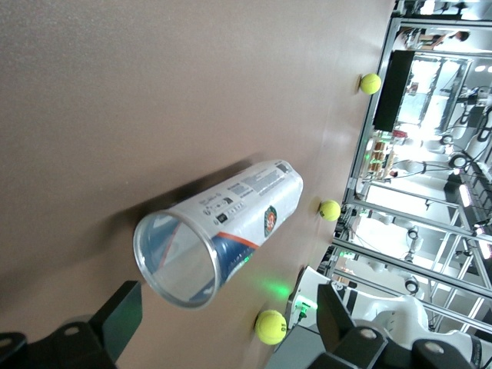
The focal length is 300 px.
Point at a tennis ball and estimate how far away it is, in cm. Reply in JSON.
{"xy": [270, 326], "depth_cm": 61.0}
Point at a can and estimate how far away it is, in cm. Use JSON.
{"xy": [192, 245], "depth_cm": 22.2}
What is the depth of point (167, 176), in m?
0.240
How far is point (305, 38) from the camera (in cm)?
43.6
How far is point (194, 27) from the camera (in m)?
0.220
